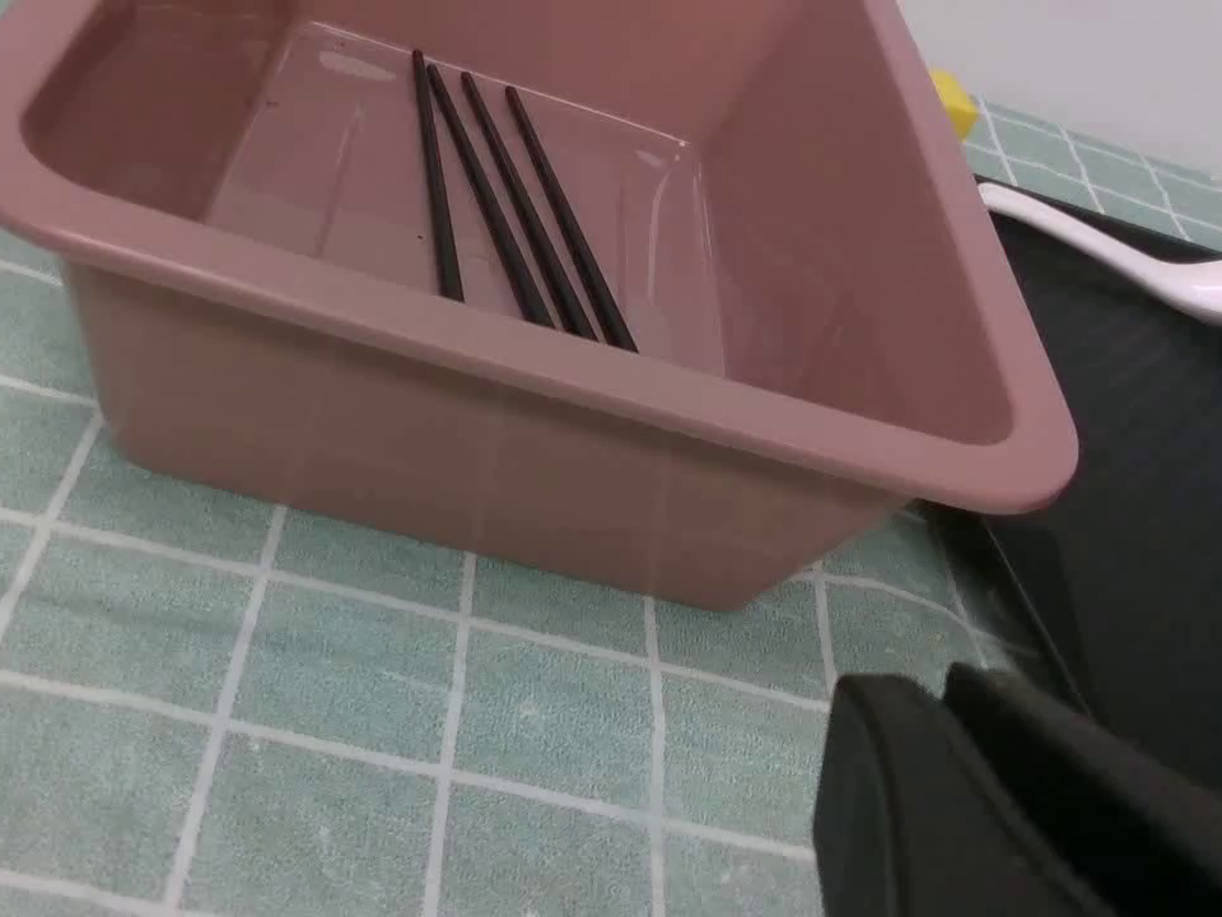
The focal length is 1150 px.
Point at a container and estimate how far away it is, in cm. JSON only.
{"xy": [491, 344], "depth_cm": 20.1}
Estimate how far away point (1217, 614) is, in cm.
35.0
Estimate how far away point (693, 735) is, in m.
0.267
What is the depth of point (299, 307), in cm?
19.4
